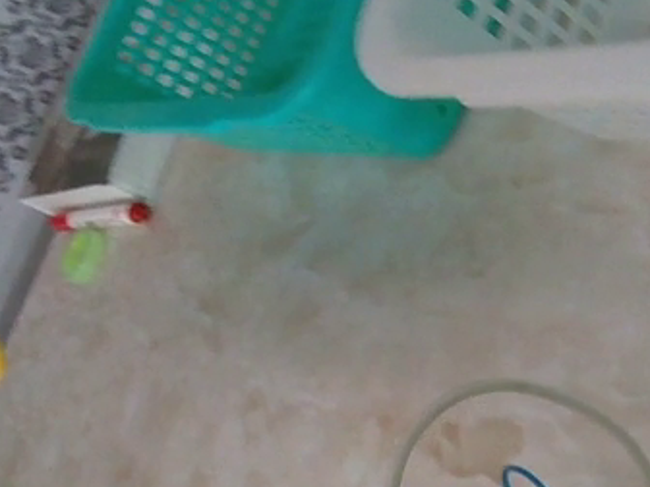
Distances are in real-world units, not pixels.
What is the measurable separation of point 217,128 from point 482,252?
125 mm

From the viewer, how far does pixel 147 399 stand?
47.5 cm

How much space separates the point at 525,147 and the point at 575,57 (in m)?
0.15

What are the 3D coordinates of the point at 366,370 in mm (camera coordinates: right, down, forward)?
(19, 59, 350)

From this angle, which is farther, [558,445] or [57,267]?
[57,267]

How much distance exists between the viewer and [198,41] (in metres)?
0.51

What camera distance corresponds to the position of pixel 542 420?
0.27m

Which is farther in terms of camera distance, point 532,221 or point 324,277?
point 324,277

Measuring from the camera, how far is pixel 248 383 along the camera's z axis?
0.41m

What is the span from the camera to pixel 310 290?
40.3 cm

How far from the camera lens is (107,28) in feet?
1.58

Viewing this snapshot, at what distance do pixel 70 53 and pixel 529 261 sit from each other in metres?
0.59

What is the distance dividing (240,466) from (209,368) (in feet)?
0.24

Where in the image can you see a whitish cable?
(534, 385)

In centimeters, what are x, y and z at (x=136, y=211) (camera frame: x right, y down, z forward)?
(-13.7, -2.3, 57.0)

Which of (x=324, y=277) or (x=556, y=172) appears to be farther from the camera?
(x=324, y=277)

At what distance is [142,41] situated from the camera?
49.1cm

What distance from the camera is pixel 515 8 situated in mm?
289
